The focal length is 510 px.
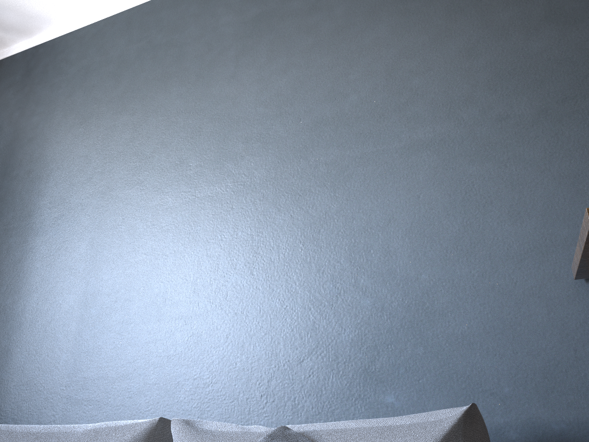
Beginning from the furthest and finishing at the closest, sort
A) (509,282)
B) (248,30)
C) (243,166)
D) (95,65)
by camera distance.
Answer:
(95,65) → (248,30) → (243,166) → (509,282)

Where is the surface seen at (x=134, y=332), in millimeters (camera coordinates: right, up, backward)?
(-638, -412, -2039)

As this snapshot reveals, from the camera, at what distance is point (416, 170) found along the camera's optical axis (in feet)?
5.89

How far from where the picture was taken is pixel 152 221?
7.23 feet

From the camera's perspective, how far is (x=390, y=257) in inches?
67.8

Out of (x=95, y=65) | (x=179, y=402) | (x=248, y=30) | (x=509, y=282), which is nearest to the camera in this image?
(x=509, y=282)

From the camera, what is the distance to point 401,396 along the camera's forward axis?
155 cm

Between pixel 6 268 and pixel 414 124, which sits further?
pixel 6 268

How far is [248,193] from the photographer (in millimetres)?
2053

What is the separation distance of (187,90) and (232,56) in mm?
263

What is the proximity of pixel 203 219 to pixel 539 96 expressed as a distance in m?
1.32

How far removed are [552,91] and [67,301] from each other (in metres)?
2.09

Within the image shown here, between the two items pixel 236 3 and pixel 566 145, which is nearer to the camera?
pixel 566 145

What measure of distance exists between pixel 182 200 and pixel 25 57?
5.61ft

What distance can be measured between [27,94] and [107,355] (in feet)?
5.72

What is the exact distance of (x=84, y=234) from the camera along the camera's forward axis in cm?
235

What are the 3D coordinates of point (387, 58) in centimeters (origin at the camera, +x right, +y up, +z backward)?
(37, 67, -201)

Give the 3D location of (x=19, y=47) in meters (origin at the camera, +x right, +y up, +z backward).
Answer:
(-1.69, 1.12, -3.13)

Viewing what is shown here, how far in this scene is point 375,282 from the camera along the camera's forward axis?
5.62ft

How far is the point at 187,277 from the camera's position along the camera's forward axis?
2031 mm

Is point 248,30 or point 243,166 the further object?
point 248,30

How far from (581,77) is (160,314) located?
1.73m

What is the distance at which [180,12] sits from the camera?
8.65 ft
